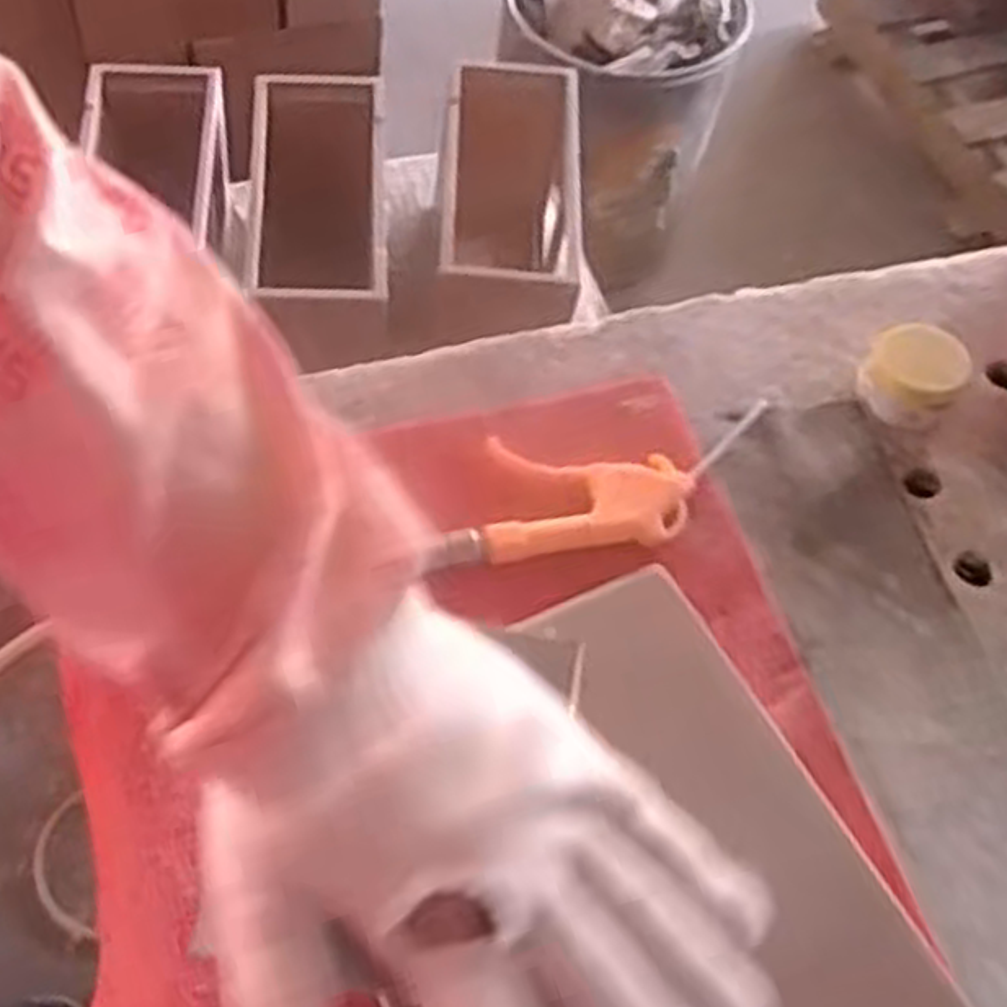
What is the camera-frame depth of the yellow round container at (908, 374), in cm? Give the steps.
Edges: (855, 374), (975, 374)
Actual size across the view: about 7.7 cm
Size in pixels = 975 - 855 = 120 px
Focal length: about 1210 px
Distance from the camera = focal length * actual size / size in pixels = 1210 * 7.7 / 120 = 77.6 cm
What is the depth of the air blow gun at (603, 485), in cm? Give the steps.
Edges: (430, 568), (773, 399)
Actual size across the view: about 23.6 cm
Size in pixels = sqrt((773 - 430)^2 + (568 - 399)^2) = 382 px
Distance from the camera = focal length * actual size / size in pixels = 1210 * 23.6 / 382 = 74.8 cm
